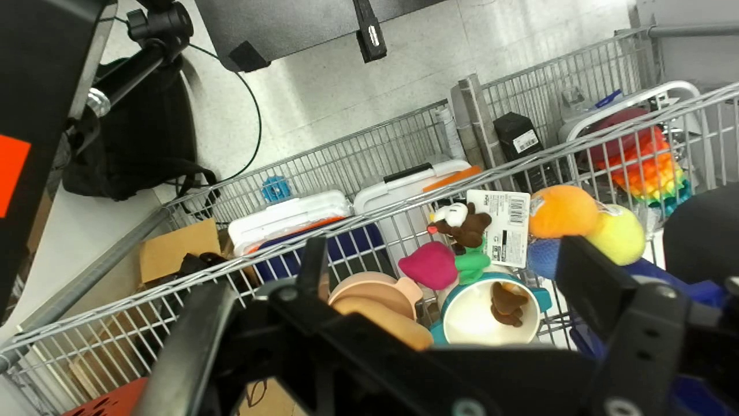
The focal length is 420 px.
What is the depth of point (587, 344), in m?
0.55
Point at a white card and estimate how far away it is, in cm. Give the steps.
Location: (504, 204)
Opposite edges: (494, 263), (498, 191)
Apparent span = sqrt((498 - 494)**2 + (263 - 191)**2) = 72 px
Real span ~ 9.8 cm
Distance from the camera = focal length * real span / apparent span = 420 * 9.8 / 72 = 57.2 cm
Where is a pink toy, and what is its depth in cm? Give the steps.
Location: (427, 266)
Opposite edges: (413, 279), (453, 254)
Apparent span = sqrt((453 - 413)**2 + (279 - 254)**2) = 47 px
Real span ~ 6.4 cm
Distance from the camera = focal length * real span / apparent span = 420 * 6.4 / 47 = 57.2 cm
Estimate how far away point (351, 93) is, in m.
1.21
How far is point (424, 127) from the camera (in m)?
1.19
